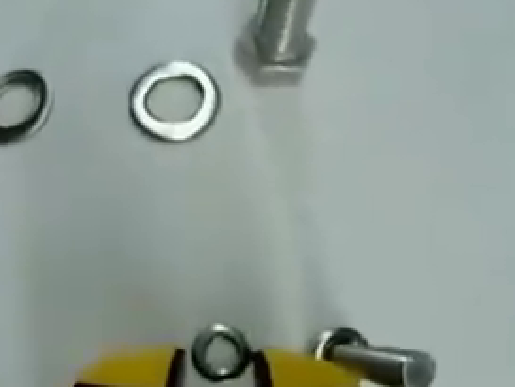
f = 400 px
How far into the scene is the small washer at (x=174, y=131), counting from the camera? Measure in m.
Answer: 0.149
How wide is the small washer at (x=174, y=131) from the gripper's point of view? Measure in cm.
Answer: 3.4
